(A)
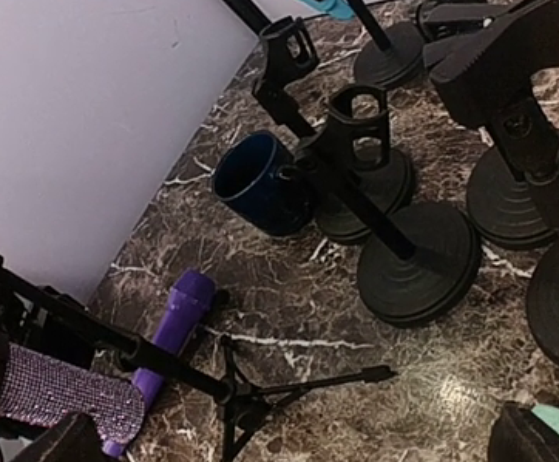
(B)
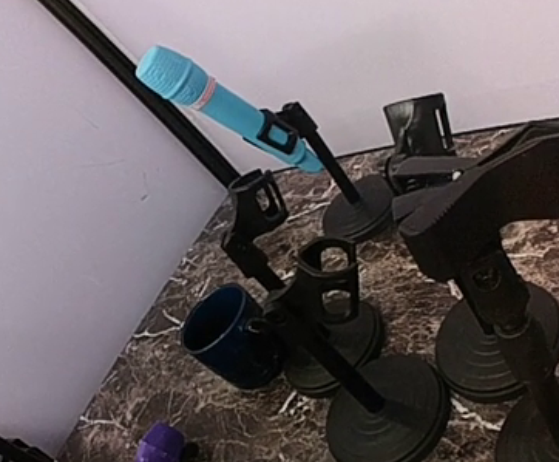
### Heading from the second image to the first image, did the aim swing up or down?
down

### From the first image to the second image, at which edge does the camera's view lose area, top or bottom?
bottom

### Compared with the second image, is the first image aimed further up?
no

